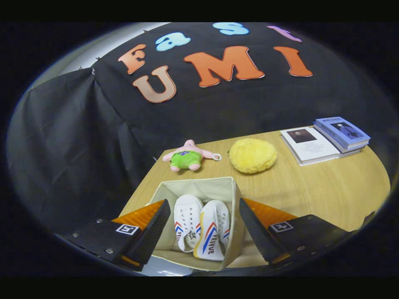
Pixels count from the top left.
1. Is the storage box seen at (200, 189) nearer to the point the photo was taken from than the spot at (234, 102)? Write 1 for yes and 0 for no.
1
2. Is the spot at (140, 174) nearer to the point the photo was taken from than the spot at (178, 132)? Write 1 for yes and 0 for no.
0
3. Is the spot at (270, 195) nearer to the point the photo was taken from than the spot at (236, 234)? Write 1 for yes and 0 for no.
0
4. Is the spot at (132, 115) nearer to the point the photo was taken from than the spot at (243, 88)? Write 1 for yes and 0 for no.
0
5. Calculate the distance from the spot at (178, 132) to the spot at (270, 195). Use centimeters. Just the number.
73.2
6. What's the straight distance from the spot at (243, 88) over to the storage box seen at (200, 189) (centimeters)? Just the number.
62.5
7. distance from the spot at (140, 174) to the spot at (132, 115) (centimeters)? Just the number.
56.9
